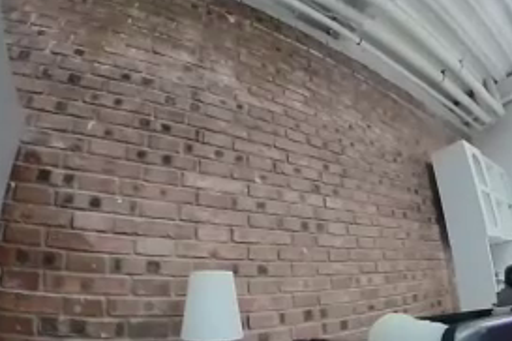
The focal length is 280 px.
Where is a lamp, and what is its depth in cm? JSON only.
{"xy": [210, 304], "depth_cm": 65.2}
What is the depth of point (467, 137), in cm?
274.8
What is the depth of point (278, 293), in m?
0.987
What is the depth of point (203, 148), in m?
0.978
